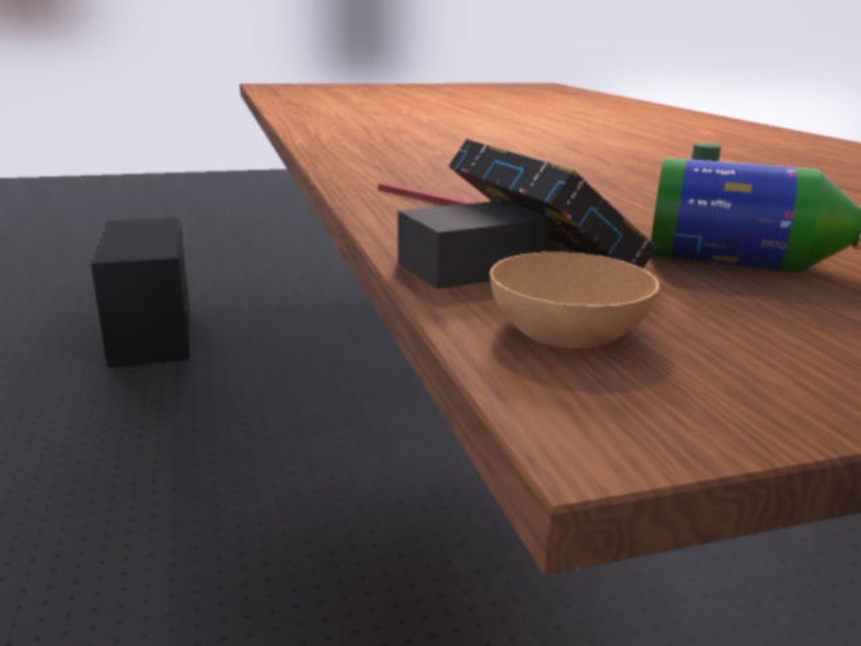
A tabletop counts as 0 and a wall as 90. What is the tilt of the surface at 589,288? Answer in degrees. 55°
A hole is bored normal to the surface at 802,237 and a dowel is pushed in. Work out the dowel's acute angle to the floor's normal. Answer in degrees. 85°
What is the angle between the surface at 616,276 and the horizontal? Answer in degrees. 73°
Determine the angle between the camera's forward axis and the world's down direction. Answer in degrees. 68°
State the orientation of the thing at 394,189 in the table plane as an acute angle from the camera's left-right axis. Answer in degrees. 42°
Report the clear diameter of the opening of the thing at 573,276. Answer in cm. 9 centimeters
